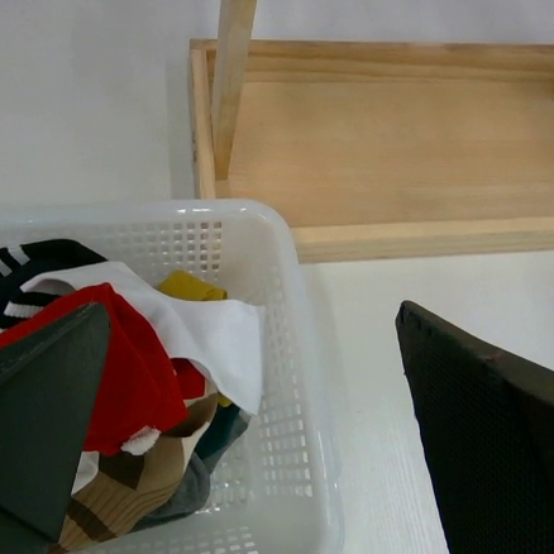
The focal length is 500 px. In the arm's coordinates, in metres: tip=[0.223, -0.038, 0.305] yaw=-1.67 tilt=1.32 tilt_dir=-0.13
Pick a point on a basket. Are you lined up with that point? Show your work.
Basket: pixel (272, 504)
Going straight down, the gripper lands at: (215, 412)
Error right in the image ≈ 0.045 m
Error up in the image ≈ -0.060 m
Image right, in the arm's axes = (cos(yaw), sin(yaw)) = (cos(-1.67), sin(-1.67)) = (-0.099, -0.995)
Image up, in the arm's axes = (-sin(yaw), cos(yaw)) = (0.995, -0.099)
Move = error right * image right + error up * image up = 0.045 * (-0.099, -0.995) + (-0.060) * (0.995, -0.099) = (-0.064, -0.039) m
New position = tip + move = (0.223, -0.038) + (-0.064, -0.039) = (0.159, -0.077) m
Length of the move = sqrt((-0.064)^2 + (-0.039)^2) = 0.075 m
Lined up (within 0.02 m)? 0.075 >= 0.02, so no
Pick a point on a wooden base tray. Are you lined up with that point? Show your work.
Wooden base tray: pixel (391, 149)
Going straight down, the gripper lands at: (215, 412)
Error right in the image ≈ 0.186 m
Error up in the image ≈ 0.287 m
Image right, in the arm's axes = (cos(yaw), sin(yaw)) = (cos(-1.67), sin(-1.67)) = (-0.099, -0.995)
Image up, in the arm's axes = (-sin(yaw), cos(yaw)) = (0.995, -0.099)
Move = error right * image right + error up * image up = 0.186 * (-0.099, -0.995) + 0.287 * (0.995, -0.099) = (0.267, -0.213) m
New position = tip + move = (0.223, -0.038) + (0.267, -0.213) = (0.490, -0.251) m
Length of the move = sqrt(0.267^2 + (-0.213)^2) = 0.342 m
Lined up (within 0.02 m)? 0.342 >= 0.02, so no
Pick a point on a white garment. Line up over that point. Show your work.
White garment: pixel (214, 333)
Going straight down, the gripper lands at: (215, 412)
Error right in the image ≈ -0.003 m
Error up in the image ≈ 0.054 m
Image right, in the arm's axes = (cos(yaw), sin(yaw)) = (cos(-1.67), sin(-1.67)) = (-0.099, -0.995)
Image up, in the arm's axes = (-sin(yaw), cos(yaw)) = (0.995, -0.099)
Move = error right * image right + error up * image up = -0.003 * (-0.099, -0.995) + 0.054 * (0.995, -0.099) = (0.054, -0.002) m
New position = tip + move = (0.223, -0.038) + (0.054, -0.002) = (0.277, -0.040) m
Length of the move = sqrt(0.054^2 + (-0.002)^2) = 0.054 m
Lined up to begin with (within 0.02 m)? 0.054 >= 0.02, so no
